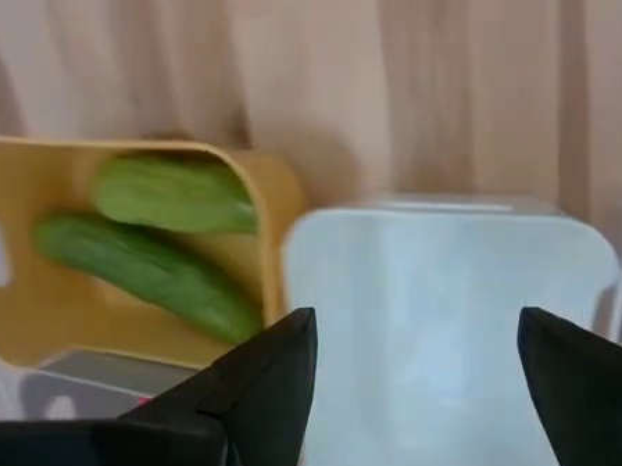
<question>If the dark green cucumber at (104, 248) gets towed away from the middle of the image, which side goes first, left or right?</question>
<answer>left</answer>
<question>To reach the dark green cucumber from the image centre, should the gripper move towards or away from the image's left edge?</question>
<answer>towards</answer>
